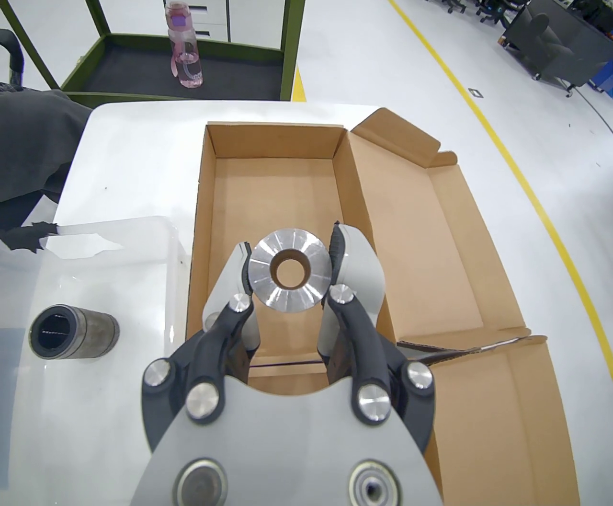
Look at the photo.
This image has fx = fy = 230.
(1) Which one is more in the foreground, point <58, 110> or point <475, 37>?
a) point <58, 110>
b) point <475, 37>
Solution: a
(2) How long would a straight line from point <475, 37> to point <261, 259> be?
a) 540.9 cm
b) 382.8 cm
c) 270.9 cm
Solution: b
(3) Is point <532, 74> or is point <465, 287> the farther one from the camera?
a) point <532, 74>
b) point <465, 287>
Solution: a
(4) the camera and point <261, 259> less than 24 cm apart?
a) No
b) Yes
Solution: b
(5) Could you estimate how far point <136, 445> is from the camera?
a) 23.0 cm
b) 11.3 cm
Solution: a
